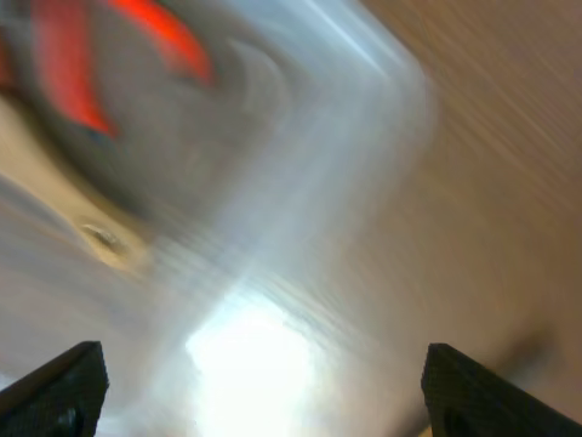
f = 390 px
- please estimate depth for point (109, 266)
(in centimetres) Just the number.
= 23.8
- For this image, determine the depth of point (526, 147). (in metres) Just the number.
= 0.255
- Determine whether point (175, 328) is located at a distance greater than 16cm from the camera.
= Yes.
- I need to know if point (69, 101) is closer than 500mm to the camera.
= Yes.
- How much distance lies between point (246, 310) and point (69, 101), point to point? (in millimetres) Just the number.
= 165
